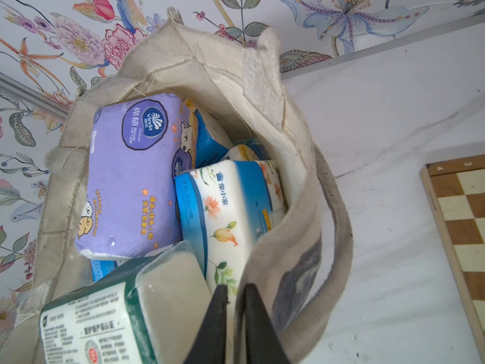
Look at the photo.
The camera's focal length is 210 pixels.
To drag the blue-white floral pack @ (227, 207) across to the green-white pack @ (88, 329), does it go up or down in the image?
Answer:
Down
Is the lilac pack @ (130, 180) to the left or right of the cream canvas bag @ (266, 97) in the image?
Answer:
Left
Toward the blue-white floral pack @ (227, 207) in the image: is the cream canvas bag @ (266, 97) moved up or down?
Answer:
Down
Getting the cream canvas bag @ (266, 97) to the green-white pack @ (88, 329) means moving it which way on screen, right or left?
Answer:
Left
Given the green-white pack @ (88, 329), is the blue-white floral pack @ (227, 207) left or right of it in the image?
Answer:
Right
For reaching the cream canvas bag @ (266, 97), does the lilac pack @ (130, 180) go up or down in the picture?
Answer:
Up
